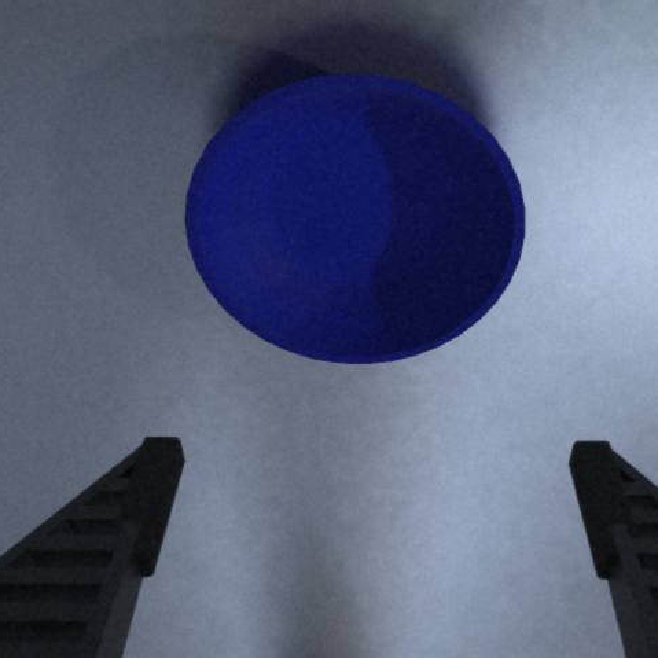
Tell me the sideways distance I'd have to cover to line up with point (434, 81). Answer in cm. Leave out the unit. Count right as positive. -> +1.5
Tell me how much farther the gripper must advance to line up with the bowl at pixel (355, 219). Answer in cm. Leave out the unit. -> 9.0
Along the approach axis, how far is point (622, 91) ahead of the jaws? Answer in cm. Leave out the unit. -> 9.4
